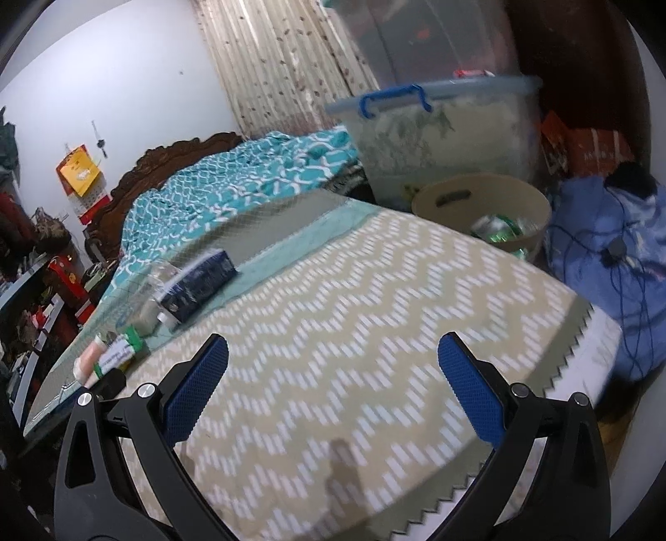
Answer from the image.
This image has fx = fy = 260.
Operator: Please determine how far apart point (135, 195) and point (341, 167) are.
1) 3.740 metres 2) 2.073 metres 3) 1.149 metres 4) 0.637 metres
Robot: 2)
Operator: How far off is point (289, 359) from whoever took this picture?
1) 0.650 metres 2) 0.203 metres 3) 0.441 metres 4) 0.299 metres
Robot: 2)
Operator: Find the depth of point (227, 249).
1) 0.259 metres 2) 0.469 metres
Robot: 2)
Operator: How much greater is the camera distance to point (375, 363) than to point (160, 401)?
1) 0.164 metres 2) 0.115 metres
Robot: 2)
